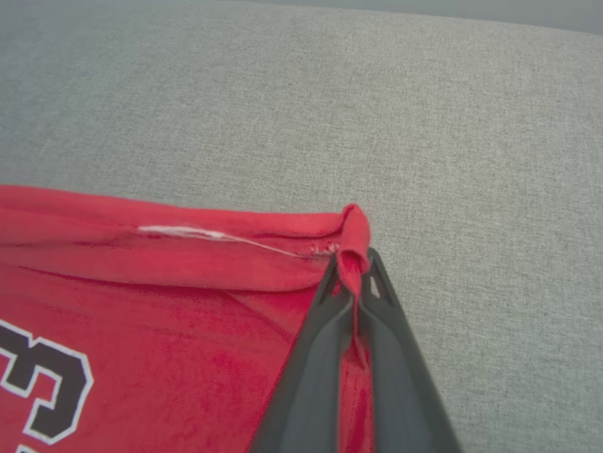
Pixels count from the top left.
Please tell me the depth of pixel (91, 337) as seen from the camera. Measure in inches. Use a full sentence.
The camera is separated from pixel (91, 337) by 6.4in.
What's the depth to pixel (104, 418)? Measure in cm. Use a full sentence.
The distance between the lens and pixel (104, 418) is 14.7cm.
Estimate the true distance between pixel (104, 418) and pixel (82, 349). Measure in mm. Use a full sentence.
Measured point to point, pixel (104, 418) and pixel (82, 349) are 34mm apart.
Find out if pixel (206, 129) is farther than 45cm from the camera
No.
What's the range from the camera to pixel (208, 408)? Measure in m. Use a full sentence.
The distance between the lens and pixel (208, 408) is 0.137m.
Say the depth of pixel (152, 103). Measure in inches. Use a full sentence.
Relative to the camera, pixel (152, 103) sits at a depth of 9.0in.
